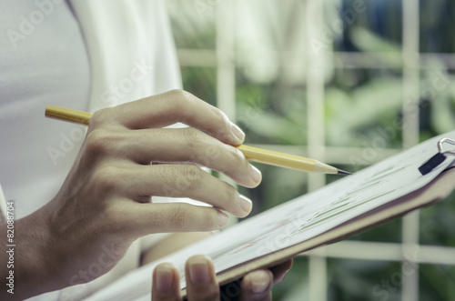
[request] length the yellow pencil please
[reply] Estimated 0.175m.
